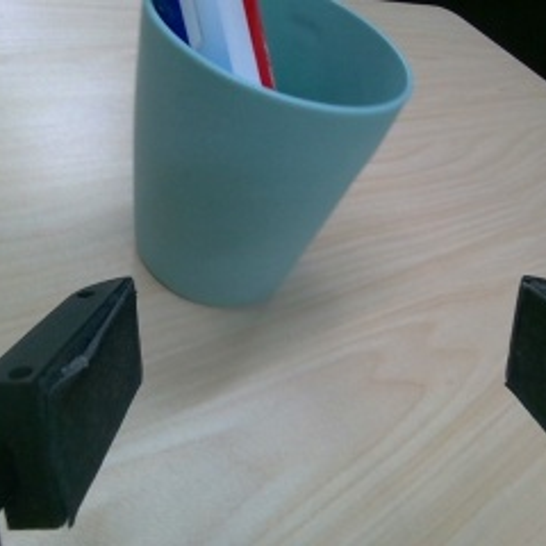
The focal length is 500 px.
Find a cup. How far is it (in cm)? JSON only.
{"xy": [249, 171], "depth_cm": 14.2}
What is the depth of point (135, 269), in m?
0.20
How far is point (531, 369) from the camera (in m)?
0.09
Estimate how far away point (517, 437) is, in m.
0.21
